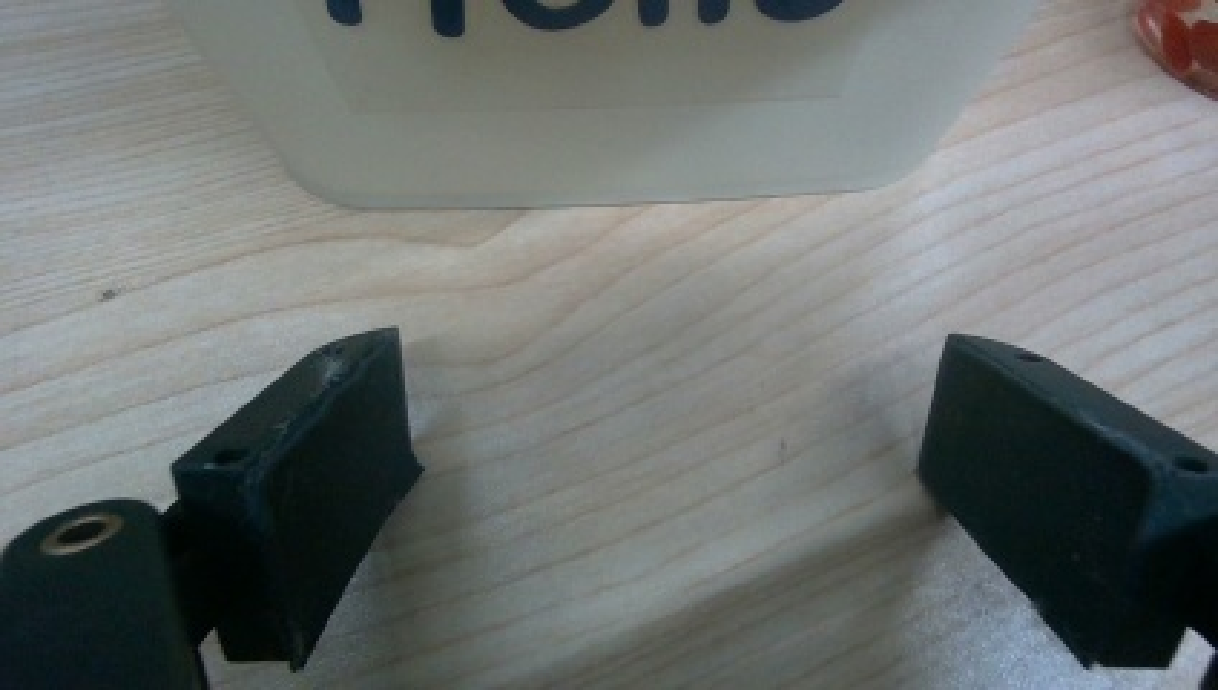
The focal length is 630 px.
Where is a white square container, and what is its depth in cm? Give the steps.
Location: (570, 104)
Edge pixels: (245, 103), (963, 103)
Span in pixels = 963 - 245 = 718 px
True span ≈ 12.1 cm
Distance = focal length × true span / span in pixels = 630 × 12.1 / 718 = 10.6 cm
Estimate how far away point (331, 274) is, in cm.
11.7
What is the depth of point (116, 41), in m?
0.146
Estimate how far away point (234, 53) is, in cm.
8.9
